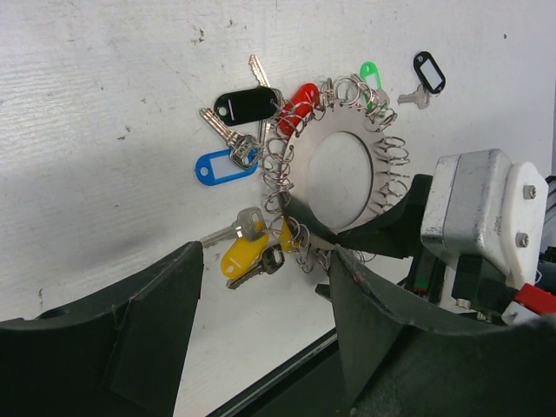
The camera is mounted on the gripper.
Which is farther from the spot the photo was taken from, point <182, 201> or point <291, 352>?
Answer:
point <291, 352>
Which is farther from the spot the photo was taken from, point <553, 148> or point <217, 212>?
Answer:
point <553, 148>
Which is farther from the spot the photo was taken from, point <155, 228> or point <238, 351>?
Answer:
point <238, 351>
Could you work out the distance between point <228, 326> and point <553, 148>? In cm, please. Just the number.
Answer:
67.5
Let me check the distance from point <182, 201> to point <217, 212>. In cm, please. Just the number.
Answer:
2.7
